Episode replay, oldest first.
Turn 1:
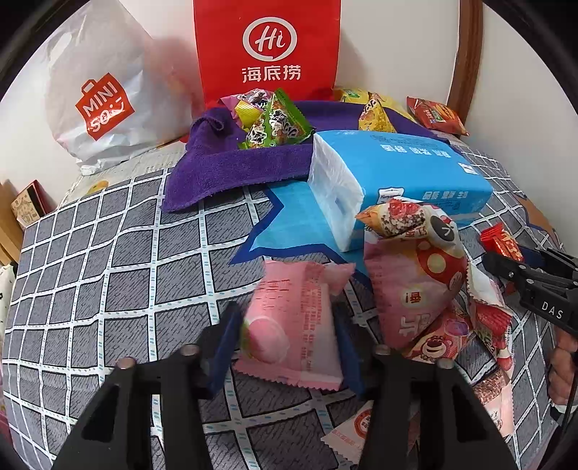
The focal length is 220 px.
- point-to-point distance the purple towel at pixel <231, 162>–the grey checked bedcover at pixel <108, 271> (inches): 5.3
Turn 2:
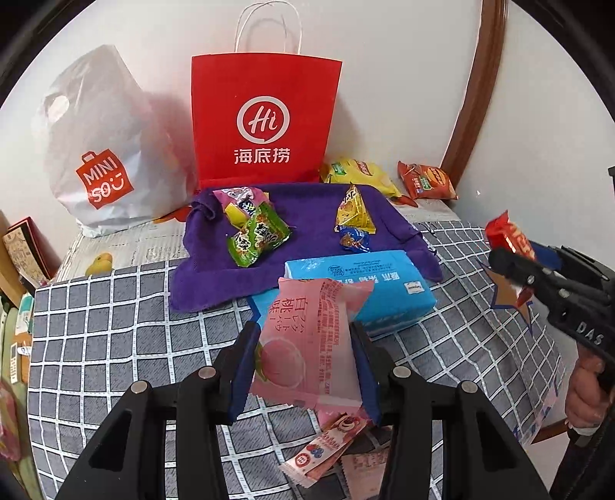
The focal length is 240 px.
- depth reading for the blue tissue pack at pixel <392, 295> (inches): 9.0
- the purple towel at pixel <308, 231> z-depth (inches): 14.5
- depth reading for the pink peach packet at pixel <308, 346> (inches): 3.8
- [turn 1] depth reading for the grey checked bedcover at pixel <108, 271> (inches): 5.3
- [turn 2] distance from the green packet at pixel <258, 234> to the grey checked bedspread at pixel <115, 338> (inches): 8.6
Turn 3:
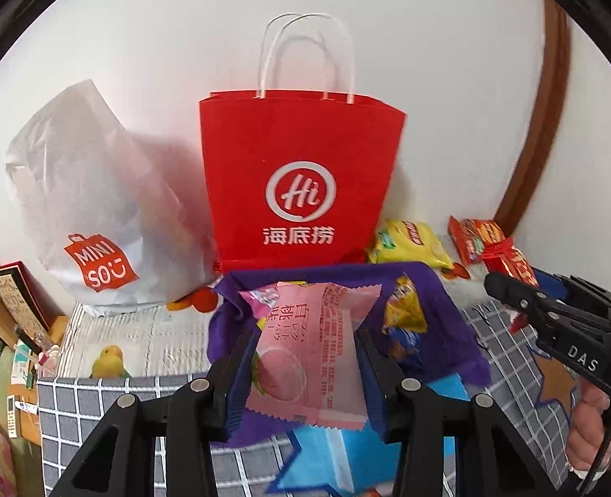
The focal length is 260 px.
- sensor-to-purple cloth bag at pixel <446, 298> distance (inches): 13.9
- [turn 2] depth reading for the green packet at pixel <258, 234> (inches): 11.1
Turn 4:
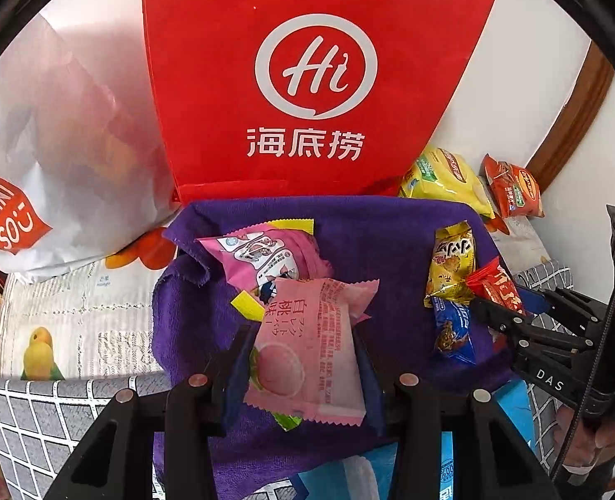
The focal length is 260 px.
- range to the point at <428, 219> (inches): 10.5
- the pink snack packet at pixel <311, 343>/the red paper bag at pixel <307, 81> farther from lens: red paper bag
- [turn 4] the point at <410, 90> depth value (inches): 6.2
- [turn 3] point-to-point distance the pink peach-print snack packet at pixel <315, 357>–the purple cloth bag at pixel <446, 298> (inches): 13.4
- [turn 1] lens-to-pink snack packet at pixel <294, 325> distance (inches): 3.7
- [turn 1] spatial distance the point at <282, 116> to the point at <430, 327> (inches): 8.7
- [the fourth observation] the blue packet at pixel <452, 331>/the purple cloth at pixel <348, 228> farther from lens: purple cloth
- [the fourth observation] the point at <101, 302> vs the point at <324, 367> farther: point at <101, 302>
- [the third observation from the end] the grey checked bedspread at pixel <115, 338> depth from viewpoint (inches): 7.9
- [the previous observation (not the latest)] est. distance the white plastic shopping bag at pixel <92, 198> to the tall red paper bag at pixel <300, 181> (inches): 9.2
